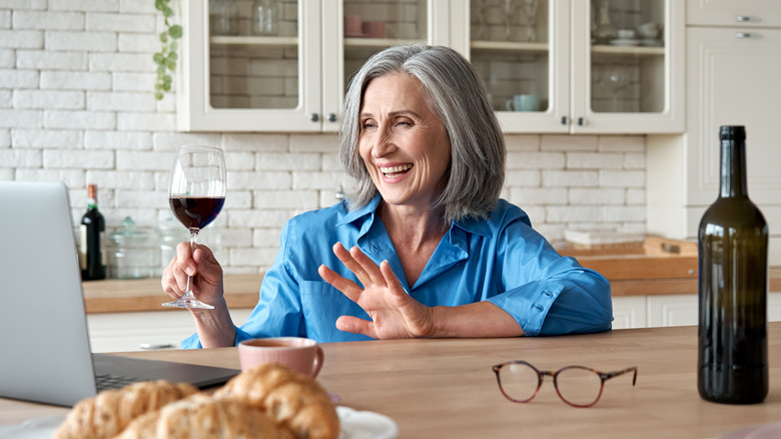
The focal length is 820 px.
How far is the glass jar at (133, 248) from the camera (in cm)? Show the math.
Edge pixels: (129, 216), (129, 279)
Physical size: about 25.1 cm
Size in the image = 279 - 216 = 63 px
Depth = focal length * physical size / size in the image = 820 * 25.1 / 63 = 326.7 cm
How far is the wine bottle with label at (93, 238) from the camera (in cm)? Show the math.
Edge pixels: (92, 183), (91, 280)
Physical size: about 37.2 cm
Size in the image = sqrt((92 - 91)^2 + (280 - 183)^2) = 97 px
Depth = focal length * physical size / size in the image = 820 * 37.2 / 97 = 314.5 cm
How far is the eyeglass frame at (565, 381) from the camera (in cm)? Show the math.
Edge pixels: (495, 374), (636, 382)
Physical size: about 17.7 cm
Size in the image = sqrt((636 - 495)^2 + (382 - 374)^2) = 141 px
Depth = focal length * physical size / size in the image = 820 * 17.7 / 141 = 102.9 cm
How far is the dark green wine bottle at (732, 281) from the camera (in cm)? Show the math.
Edge pixels: (733, 125), (732, 403)
Physical size: about 33.5 cm
Size in the image = sqrt((733 - 732)^2 + (403 - 125)^2) = 278 px
Depth = focal length * physical size / size in the image = 820 * 33.5 / 278 = 98.8 cm
